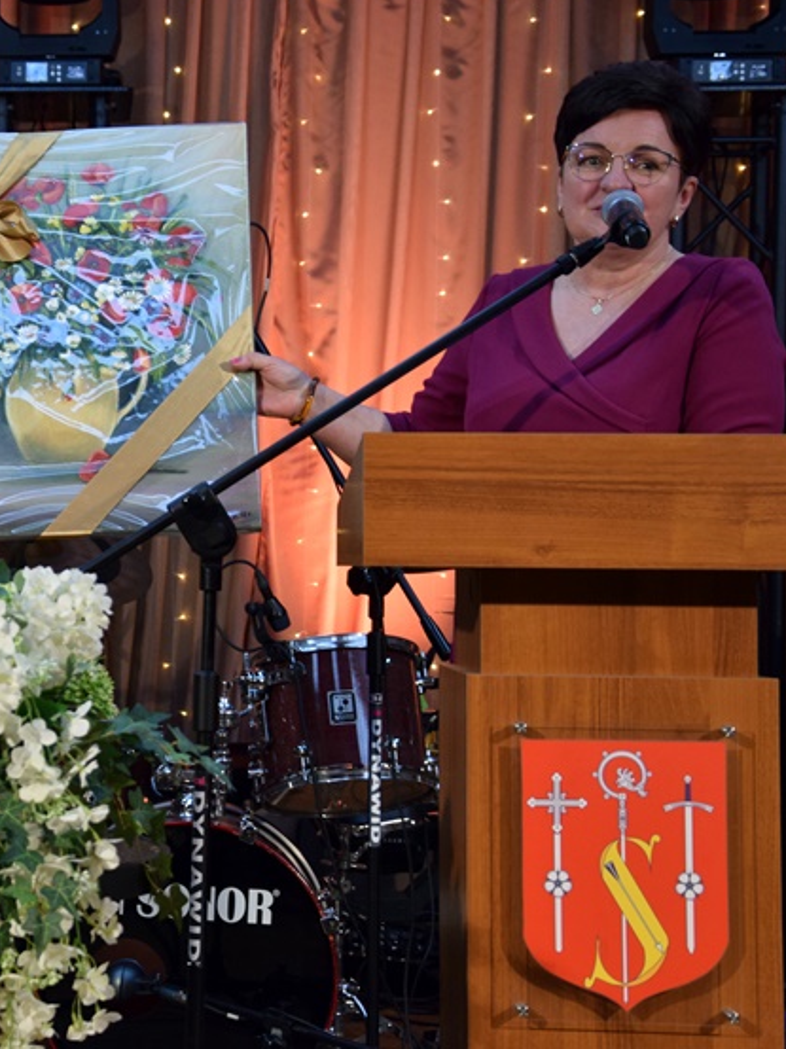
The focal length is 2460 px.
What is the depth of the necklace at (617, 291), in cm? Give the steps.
Opposite edges: (590, 299), (674, 261)
Real span across the line of sight ≈ 12.0 cm
Span in the image = sqrt((674 - 590)^2 + (299 - 261)^2) = 92 px
Distance = focal length * real span / span in the image = 2460 * 12.0 / 92 = 320.9 cm
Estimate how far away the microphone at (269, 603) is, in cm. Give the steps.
Opposite edges: (257, 565), (283, 631)
Real span across the line of sight ≈ 12.6 cm
Span in the image = sqrt((283 - 257)^2 + (631 - 565)^2) = 71 px
Distance = focal length * real span / span in the image = 2460 * 12.6 / 71 = 436.6 cm
